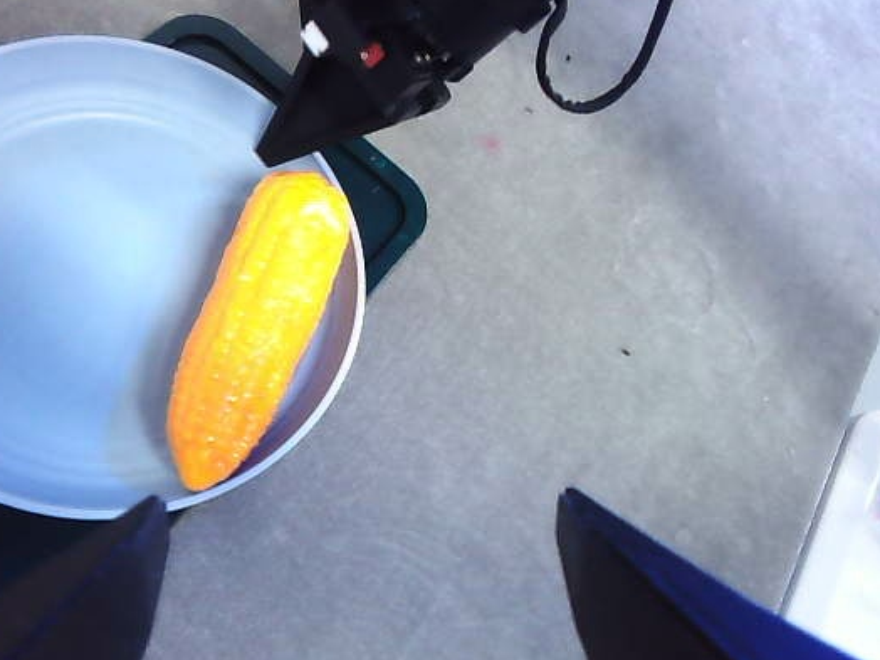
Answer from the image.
How would the gripper need to translate, in its own coordinates, for its tips to touch the plate located at column 34, row 215? Roughly is fine. 143 millimetres to the left, then 2 millimetres up, then 221 millimetres forward
Where does the corn located at column 261, row 313 sit, left or right, with respect to the gripper? left
From the fingertips, how far forward (along the gripper axis) is the corn located at column 261, row 313? Roughly is fine. 169 millimetres
